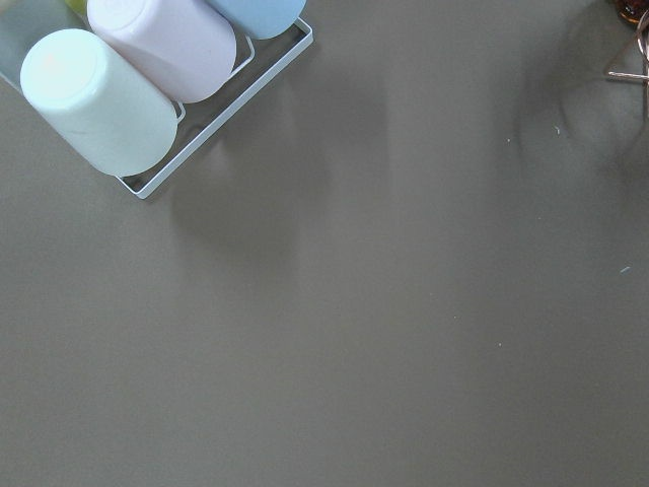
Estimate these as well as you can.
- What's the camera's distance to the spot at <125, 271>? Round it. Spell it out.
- forty-one centimetres
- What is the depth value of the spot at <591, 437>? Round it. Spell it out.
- thirty-seven centimetres
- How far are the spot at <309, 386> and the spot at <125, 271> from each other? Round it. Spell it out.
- nineteen centimetres
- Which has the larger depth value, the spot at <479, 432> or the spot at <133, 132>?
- the spot at <479, 432>
